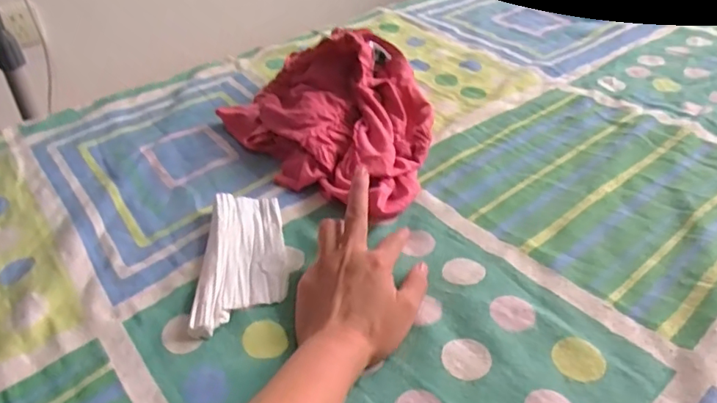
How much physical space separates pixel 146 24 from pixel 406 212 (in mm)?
1099

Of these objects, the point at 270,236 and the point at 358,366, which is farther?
the point at 270,236

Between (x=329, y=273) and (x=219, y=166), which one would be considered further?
(x=219, y=166)

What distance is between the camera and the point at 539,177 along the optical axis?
0.590 meters

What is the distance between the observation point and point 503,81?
78.1 cm

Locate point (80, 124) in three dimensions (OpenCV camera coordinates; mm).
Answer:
(-346, -96, 712)

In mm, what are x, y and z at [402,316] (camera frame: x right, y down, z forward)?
(33, 86, 424)

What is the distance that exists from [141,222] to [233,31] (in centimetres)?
117.7

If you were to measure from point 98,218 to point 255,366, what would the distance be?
24.8 cm

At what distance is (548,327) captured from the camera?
0.426 meters

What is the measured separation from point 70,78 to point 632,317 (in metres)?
1.200

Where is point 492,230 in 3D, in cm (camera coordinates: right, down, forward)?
(12.2, 2.7, 52.2)

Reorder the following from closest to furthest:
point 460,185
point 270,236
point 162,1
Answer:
point 270,236 → point 460,185 → point 162,1

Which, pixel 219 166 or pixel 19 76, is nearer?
pixel 219 166

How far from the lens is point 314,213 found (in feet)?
1.837

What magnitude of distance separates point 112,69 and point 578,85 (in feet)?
3.420

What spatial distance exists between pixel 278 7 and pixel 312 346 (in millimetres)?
1485

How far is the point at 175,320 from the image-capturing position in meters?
0.445

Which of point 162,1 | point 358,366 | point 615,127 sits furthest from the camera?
point 162,1

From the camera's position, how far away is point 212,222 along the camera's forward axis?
528 mm

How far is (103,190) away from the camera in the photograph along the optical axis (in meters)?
0.597

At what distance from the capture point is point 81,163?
64.0 centimetres

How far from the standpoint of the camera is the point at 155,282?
19.15 inches
